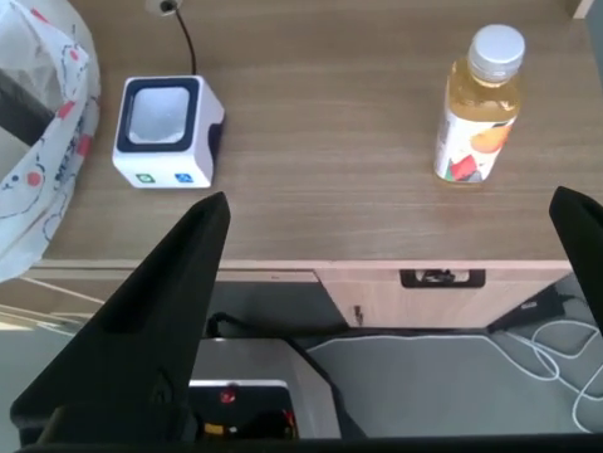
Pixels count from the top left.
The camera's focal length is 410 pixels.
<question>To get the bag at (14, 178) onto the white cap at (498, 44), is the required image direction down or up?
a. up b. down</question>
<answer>a</answer>
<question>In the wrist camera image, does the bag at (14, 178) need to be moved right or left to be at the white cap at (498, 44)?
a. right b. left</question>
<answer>a</answer>
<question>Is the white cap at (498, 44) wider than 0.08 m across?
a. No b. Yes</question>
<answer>a</answer>
